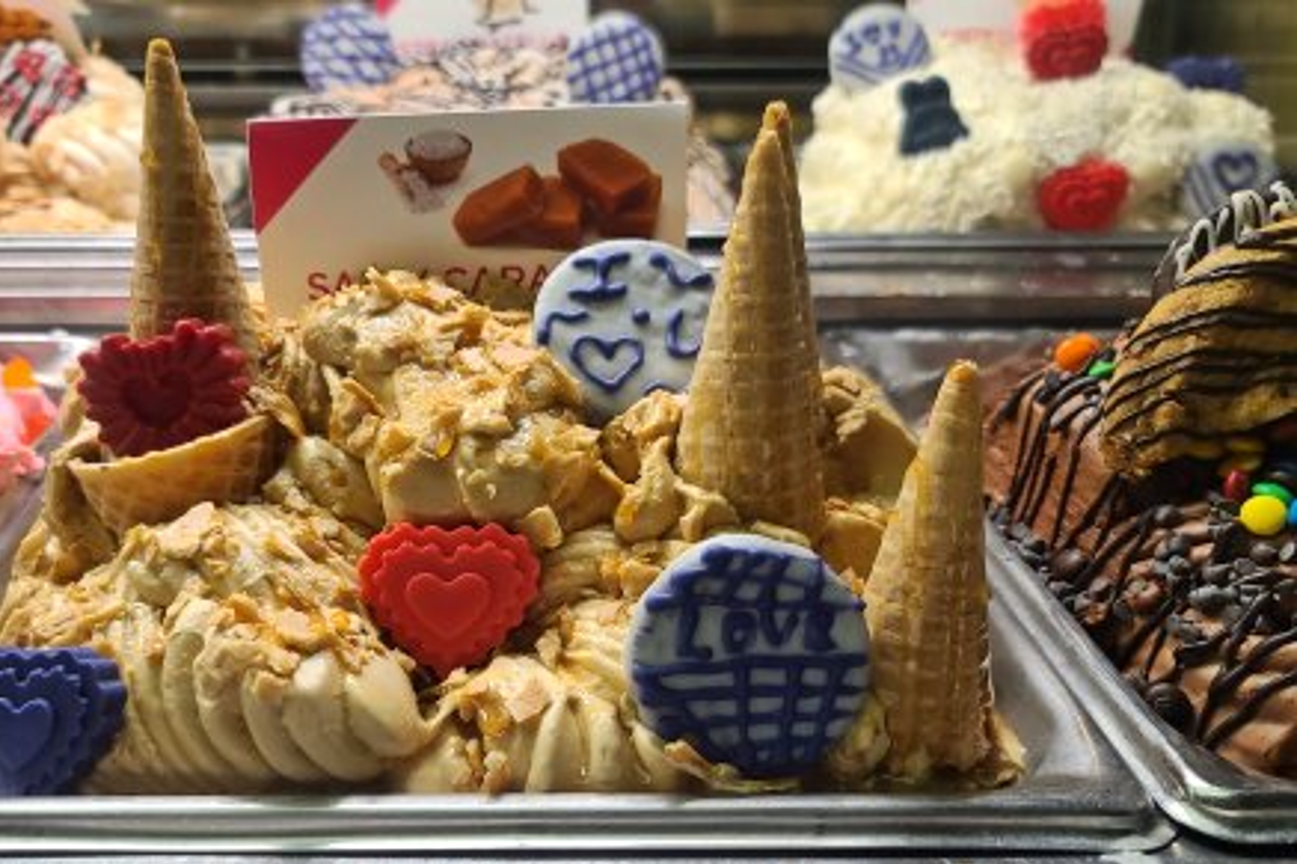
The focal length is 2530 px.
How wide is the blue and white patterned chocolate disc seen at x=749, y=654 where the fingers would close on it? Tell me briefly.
Somewhere near 5.0 cm.
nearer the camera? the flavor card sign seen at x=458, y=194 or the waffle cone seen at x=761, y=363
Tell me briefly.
The waffle cone is nearer.
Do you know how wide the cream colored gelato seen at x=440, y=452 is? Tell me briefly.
That'd be about 21.8 cm.
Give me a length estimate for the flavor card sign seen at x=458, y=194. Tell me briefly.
It measures roughly 11.2 cm.
